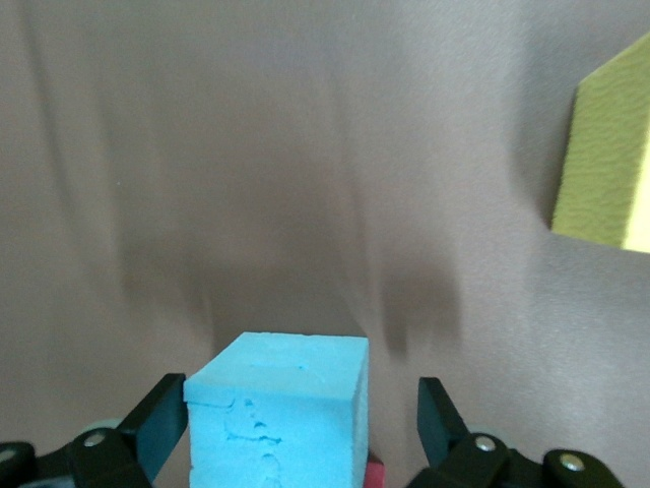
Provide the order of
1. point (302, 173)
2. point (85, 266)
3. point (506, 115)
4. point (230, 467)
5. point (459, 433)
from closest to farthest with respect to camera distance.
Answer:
point (459, 433) → point (230, 467) → point (506, 115) → point (302, 173) → point (85, 266)

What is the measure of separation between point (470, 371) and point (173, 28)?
0.690 ft

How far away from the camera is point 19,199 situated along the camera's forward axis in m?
0.22

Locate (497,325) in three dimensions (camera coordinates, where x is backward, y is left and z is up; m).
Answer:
(-0.169, -0.073, -0.033)

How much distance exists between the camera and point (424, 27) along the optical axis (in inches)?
6.38

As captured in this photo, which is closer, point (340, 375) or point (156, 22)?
point (340, 375)

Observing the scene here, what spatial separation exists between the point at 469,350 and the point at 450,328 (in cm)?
1.2

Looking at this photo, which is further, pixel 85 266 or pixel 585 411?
pixel 85 266

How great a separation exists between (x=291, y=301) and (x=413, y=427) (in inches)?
3.22

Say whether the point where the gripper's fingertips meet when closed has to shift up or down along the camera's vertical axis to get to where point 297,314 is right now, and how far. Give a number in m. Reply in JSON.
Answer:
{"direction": "up", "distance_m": 0.031}

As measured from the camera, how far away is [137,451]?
11.2cm

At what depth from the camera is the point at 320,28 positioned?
171 mm

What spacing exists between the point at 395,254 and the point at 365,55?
0.285ft

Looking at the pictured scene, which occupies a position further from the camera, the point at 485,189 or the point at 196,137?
the point at 196,137

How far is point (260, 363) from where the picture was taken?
15.4 cm

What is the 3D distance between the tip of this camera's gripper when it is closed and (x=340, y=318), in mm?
39

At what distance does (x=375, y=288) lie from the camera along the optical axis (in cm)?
17.9

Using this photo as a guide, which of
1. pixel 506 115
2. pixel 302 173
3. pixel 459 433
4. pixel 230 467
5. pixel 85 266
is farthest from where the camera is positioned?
pixel 85 266

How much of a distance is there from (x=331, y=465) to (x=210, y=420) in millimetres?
44

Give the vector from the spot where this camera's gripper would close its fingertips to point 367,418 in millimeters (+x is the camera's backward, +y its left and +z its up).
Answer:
(-16, -28, -16)

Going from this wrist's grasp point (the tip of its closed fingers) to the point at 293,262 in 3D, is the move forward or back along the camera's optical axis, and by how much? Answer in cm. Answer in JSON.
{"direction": "forward", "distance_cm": 2.2}

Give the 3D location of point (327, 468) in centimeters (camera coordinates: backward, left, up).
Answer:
(-12.9, 0.0, -7.2)

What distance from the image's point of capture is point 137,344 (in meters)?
0.21

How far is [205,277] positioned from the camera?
19.7cm

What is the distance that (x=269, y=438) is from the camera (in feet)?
0.43

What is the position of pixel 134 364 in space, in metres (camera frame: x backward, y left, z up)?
(-0.213, 0.105, -0.063)

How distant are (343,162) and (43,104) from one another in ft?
0.54
